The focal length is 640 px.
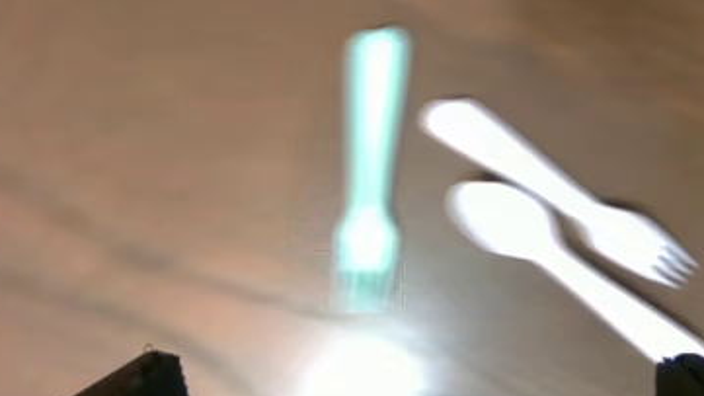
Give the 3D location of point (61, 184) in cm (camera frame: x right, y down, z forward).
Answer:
(-17.9, -0.9, 41.2)

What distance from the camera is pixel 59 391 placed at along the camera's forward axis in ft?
1.370

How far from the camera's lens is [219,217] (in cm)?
39.0

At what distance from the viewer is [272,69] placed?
0.379 m

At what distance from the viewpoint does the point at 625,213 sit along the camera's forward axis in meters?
0.339

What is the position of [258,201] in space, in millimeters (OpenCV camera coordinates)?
(-54, 2, 384)

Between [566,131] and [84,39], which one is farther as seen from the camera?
[84,39]

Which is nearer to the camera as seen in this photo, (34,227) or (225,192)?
(225,192)

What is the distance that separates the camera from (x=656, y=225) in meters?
0.336

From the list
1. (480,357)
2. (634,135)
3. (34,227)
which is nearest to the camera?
(634,135)

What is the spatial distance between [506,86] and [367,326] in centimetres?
15.9

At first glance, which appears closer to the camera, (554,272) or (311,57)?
(554,272)

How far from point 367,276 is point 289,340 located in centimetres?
6.1

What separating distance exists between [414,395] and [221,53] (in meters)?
0.231

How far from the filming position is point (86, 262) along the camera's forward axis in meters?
0.410

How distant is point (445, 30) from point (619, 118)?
109 millimetres

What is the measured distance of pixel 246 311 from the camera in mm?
389

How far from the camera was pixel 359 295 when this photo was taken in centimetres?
37.3

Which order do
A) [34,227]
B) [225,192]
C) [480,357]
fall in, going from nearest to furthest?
[480,357] → [225,192] → [34,227]

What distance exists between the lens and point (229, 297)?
0.391m

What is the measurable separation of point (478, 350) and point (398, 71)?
16.6 cm

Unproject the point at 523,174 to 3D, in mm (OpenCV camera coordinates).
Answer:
(97, -13, 349)

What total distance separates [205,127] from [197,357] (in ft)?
0.455
